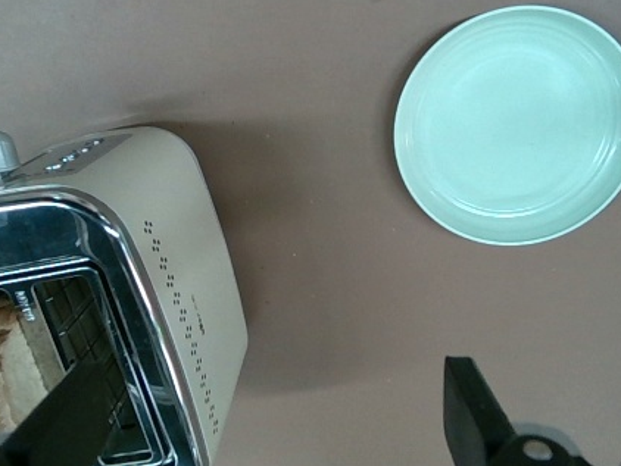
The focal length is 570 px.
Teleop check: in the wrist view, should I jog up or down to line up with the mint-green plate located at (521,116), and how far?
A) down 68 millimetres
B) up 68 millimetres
B)
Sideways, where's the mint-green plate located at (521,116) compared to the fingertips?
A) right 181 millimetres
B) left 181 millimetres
A)
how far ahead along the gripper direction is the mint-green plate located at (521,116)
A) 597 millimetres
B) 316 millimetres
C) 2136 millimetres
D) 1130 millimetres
B)
